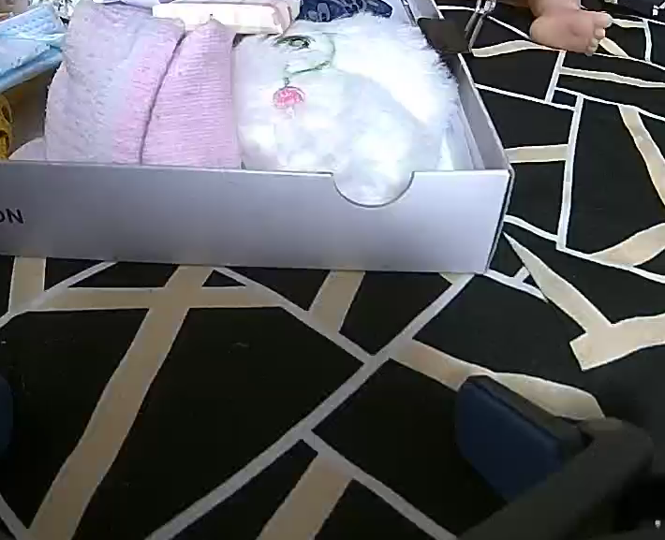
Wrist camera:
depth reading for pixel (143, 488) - 137 mm.
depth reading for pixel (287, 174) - 169 mm.
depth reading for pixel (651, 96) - 298 mm.
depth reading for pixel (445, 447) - 154 mm.
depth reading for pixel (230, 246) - 185 mm.
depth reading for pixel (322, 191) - 173 mm.
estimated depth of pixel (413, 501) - 142 mm.
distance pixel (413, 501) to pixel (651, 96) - 241 mm.
